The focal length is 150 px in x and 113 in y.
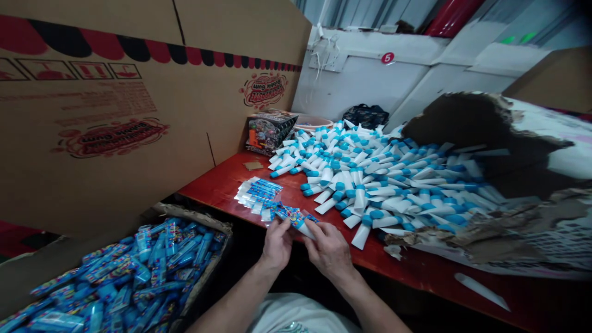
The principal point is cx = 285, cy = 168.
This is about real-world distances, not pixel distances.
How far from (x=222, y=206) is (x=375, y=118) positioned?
90.8cm

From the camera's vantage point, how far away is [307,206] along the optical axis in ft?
1.55

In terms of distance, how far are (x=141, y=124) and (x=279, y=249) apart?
0.41m

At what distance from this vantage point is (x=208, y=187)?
0.48m

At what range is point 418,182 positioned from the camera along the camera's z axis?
52.6cm

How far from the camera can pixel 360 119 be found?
79.4 cm

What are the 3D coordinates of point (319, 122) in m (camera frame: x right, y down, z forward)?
(0.219, -0.393, 0.948)

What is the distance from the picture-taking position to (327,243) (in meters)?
0.27

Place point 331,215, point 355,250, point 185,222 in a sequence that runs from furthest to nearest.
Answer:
point 185,222
point 331,215
point 355,250

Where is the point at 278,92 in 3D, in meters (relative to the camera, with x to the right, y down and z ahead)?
(-0.036, -0.484, 0.708)

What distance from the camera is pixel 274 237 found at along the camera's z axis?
285mm

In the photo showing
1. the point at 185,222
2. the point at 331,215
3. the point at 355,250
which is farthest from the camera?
the point at 185,222

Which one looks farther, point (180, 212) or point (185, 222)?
point (185, 222)

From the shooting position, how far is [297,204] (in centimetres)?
47.7

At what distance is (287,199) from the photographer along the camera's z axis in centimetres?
49.3

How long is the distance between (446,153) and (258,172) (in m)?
0.77

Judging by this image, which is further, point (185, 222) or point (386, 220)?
point (185, 222)

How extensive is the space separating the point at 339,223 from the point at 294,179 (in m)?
0.24

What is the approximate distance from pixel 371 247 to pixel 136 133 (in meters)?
0.64

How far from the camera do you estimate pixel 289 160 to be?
0.62 m

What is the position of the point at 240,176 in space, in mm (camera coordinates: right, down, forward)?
(-168, 46, 539)

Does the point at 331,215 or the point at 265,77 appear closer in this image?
the point at 331,215

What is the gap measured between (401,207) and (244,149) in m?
0.65
